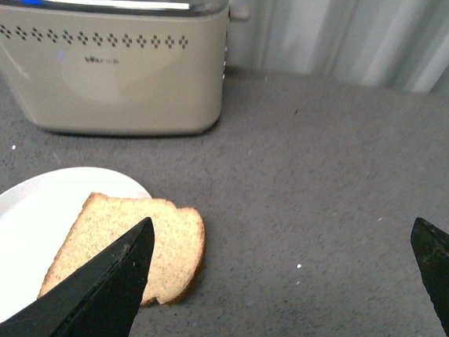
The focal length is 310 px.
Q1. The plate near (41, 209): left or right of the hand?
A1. Easy: left.

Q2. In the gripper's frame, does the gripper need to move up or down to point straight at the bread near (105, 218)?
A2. It's down in the gripper's frame.

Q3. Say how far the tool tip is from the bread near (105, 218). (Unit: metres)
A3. Distance is 0.268m.

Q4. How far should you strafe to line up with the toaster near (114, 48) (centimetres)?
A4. It's 14.5cm to the left.

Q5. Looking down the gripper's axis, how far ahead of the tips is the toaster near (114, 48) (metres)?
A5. 0.244m in the pointing direction.

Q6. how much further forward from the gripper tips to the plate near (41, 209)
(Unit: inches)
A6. 7.2in more.

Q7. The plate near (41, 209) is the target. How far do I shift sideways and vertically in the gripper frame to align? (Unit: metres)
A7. Move the gripper 0.235m to the left and 0.147m down.

